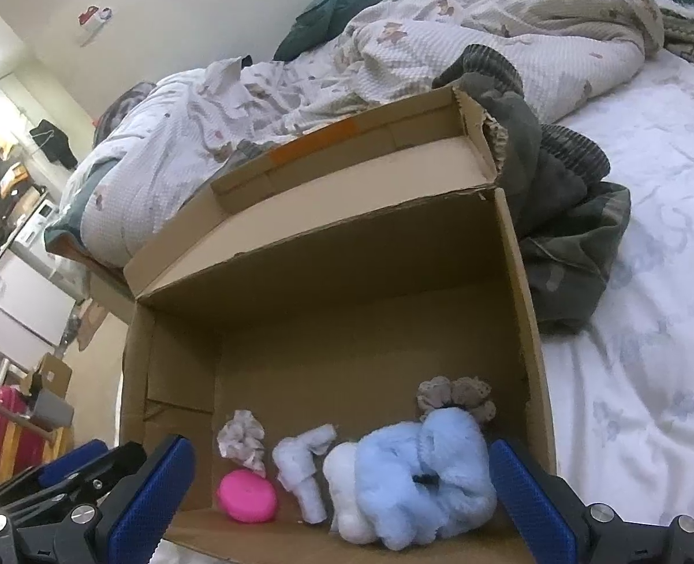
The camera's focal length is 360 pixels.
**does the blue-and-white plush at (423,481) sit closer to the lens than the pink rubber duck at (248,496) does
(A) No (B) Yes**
(B) Yes

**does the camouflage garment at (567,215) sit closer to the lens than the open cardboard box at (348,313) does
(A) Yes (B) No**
(A) Yes

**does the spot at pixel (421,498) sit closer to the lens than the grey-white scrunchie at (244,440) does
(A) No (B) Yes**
(B) Yes

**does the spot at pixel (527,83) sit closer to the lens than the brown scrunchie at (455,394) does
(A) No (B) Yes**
(A) No

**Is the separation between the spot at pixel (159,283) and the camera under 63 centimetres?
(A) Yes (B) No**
(A) Yes

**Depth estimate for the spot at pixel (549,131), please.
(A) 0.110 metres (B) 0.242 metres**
(B) 0.242 metres

